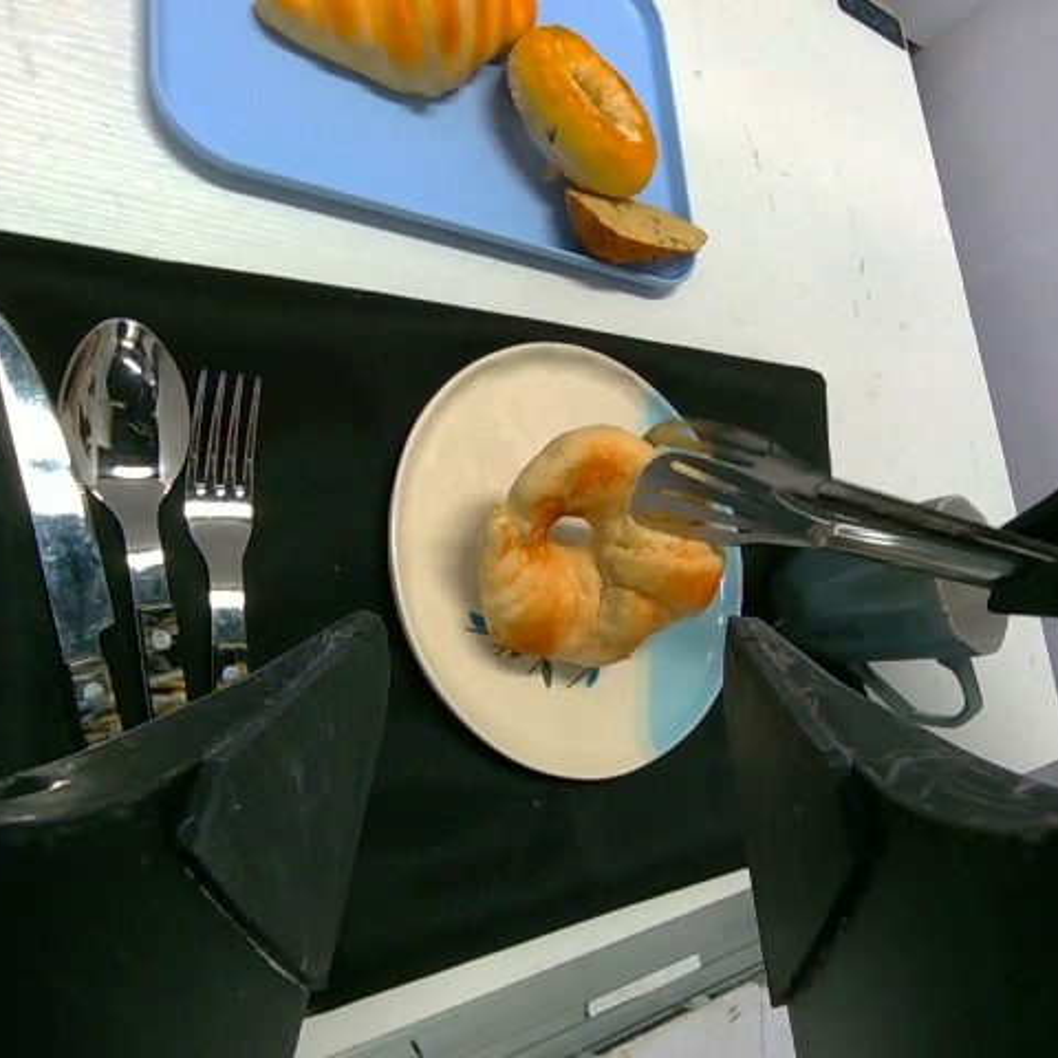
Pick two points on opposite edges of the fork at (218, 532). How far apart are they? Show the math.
Real size: about 11.1 cm
Edge pixels: (213, 664), (226, 373)
Size in the image = sqrt((226 - 213)^2 + (664 - 373)^2) = 291 px
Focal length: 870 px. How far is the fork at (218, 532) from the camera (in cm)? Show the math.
Depth = focal length * real size / size in the image = 870 * 11.1 / 291 = 33.2 cm
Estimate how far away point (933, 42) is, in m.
0.860
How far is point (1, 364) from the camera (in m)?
0.278
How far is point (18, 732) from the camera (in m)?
0.266
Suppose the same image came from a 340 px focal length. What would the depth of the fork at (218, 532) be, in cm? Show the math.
Depth = focal length * real size / size in the image = 340 * 11.1 / 291 = 13.0 cm
